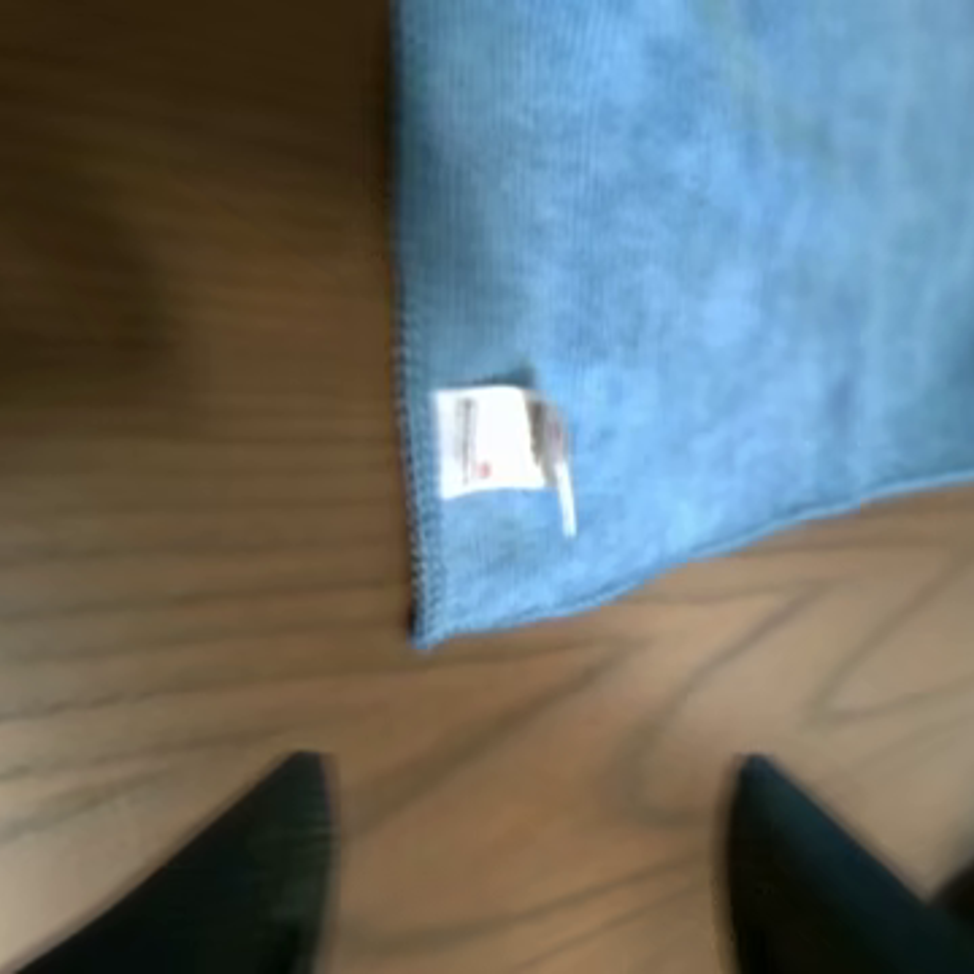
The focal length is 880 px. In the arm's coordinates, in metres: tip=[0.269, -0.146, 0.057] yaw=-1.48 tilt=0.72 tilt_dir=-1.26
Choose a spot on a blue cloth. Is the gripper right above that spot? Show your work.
Blue cloth: pixel (883, 247)
Spot straight below the gripper: (238, 590)
Gap right in the image ~ 0.182 m
Gap up in the image ~ 0.052 m
Image right, in the arm's axes = (cos(yaw), sin(yaw)) = (cos(-1.48), sin(-1.48)) = (0.091, -0.996)
Image up, in the arm's axes = (-sin(yaw), cos(yaw)) = (0.996, 0.091)
Move = gap right * image right + gap up * image up = 0.182 * (0.091, -0.996) + 0.052 * (0.996, 0.091) = (0.068, -0.177) m
New position = tip + move = (0.269, -0.146) + (0.068, -0.177) = (0.337, -0.323) m
Length of the move = sqrt(0.068**2 + (-0.177)**2) = 0.190 m
Lined up (within 0.02 m)? 0.190 >= 0.02, so no
